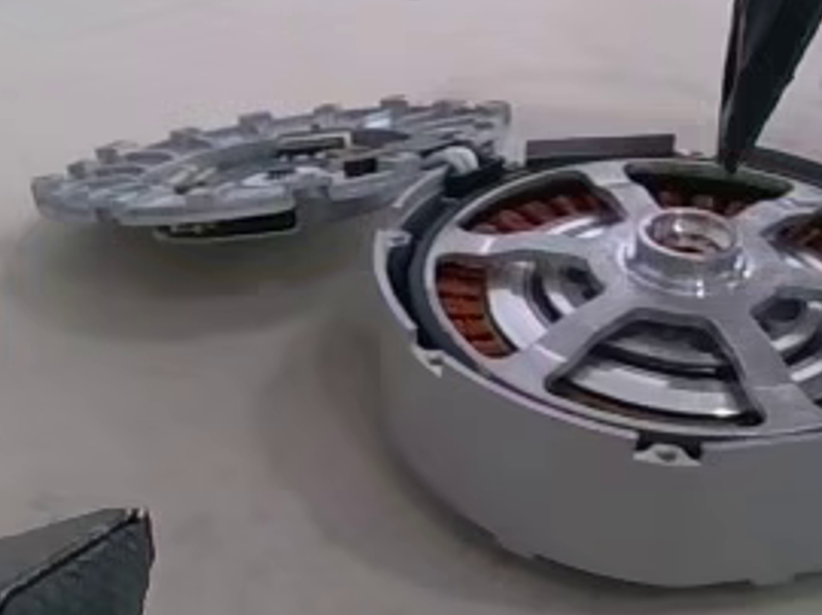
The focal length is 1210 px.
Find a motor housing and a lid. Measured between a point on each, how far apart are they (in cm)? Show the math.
Motor housing: at (668, 519), depth ≈ 15.4 cm
Lid: at (263, 175), depth ≈ 21.8 cm
Gap in the image plane ≈ 8.6 cm
Depth gap = 21.8 − 15.4 = 6.4 cm
Distance = √(gap in the image plane² + depth gap²) = √(8.6² + 6.4²) = 10.7 cm
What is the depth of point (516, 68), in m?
0.311
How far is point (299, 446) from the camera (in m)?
0.193
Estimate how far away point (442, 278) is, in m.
0.188
